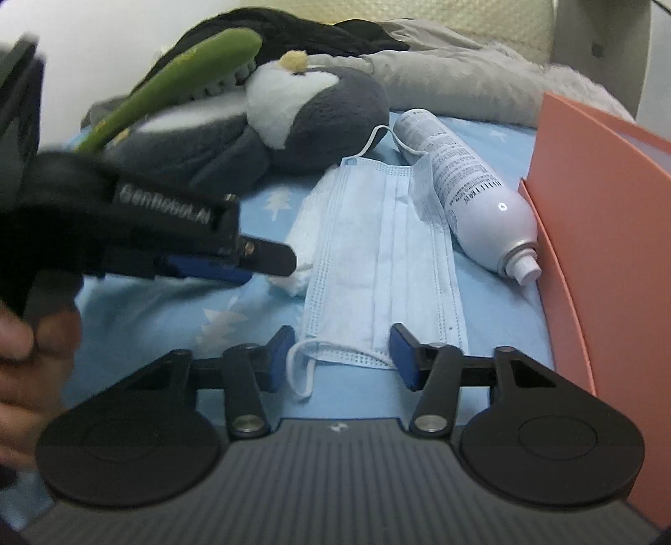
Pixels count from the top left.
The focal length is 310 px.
depth reading for the point at x=535, y=184 (cm):
21.5
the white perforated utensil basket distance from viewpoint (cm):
Not in frame
depth reading for the point at x=272, y=233 (cm):
23.5
